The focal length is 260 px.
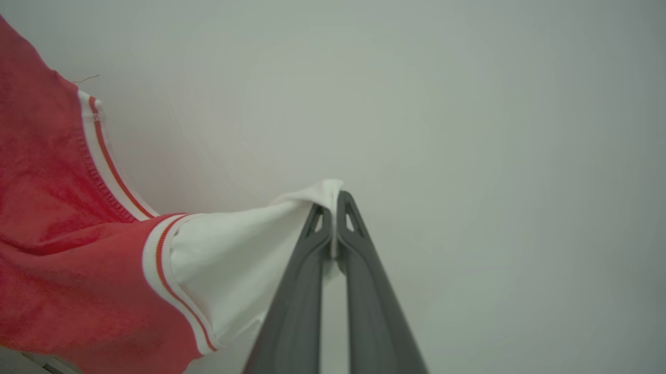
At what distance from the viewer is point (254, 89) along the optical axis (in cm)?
27.8

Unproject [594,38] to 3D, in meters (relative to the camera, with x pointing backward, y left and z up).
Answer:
(-0.244, -0.272, 0.151)

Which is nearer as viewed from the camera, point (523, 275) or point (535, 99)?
point (535, 99)

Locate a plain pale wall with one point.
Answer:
(468,130)

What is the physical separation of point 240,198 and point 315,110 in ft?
0.471

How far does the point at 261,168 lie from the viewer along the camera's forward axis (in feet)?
1.002

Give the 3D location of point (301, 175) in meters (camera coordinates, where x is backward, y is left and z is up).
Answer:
(-0.305, 0.037, 0.010)

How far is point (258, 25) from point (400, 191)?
238mm

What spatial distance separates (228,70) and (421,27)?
21.2 cm

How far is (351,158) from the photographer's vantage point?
11.58 inches

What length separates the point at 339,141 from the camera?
0.289m

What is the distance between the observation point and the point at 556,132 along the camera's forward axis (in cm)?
27.6

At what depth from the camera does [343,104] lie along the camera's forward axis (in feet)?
0.914

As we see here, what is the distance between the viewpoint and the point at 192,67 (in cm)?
27.6

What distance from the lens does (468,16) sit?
25.6 cm

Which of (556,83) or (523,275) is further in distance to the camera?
(523,275)

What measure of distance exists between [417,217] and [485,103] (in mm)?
151
